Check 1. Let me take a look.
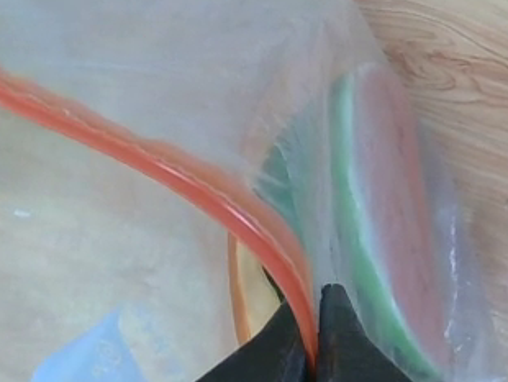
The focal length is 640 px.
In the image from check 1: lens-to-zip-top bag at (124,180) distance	371 mm
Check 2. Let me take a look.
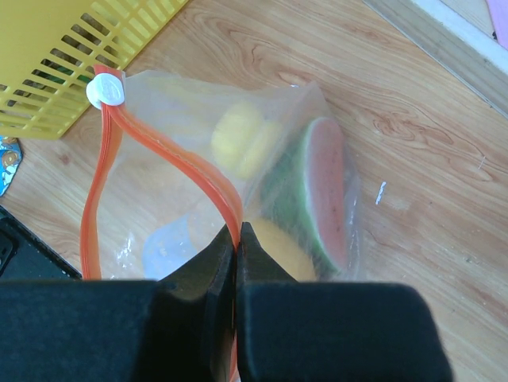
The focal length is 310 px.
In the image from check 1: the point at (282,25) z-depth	363 mm
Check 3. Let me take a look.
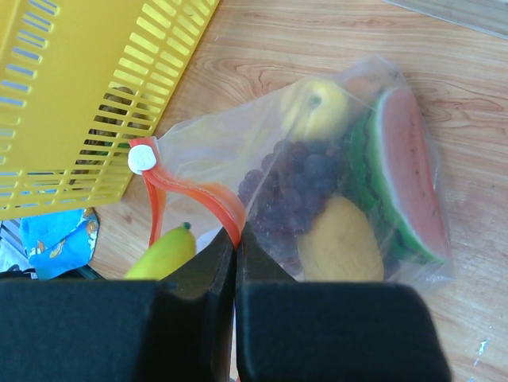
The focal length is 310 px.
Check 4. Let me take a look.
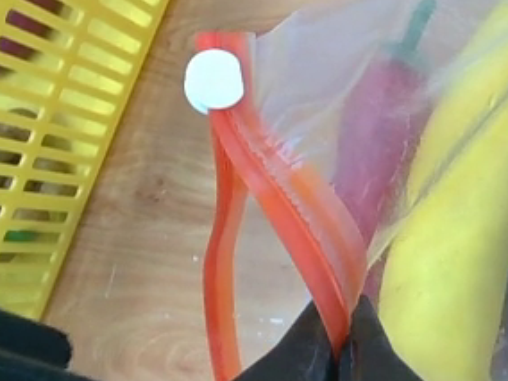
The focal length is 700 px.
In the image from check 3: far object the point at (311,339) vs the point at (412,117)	the point at (412,117)
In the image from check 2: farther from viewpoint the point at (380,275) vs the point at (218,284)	the point at (380,275)
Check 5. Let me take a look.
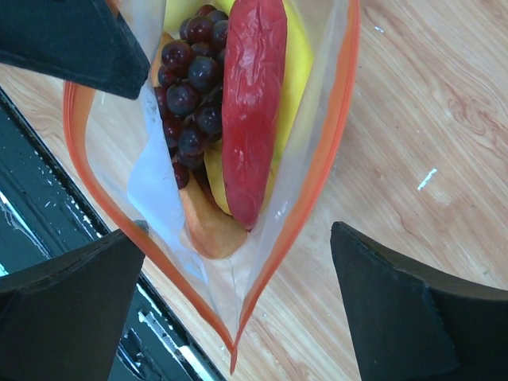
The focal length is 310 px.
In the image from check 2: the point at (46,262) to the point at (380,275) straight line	434 mm
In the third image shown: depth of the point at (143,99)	404 mm
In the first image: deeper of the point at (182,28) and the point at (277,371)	the point at (182,28)
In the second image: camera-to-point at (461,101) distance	320 mm
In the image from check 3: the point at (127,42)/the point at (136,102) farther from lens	the point at (136,102)
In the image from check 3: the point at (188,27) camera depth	390 mm
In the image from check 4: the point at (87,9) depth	417 mm
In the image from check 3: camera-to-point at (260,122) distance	366 mm
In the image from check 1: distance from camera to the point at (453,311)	334 mm
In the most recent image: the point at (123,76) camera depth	109 mm
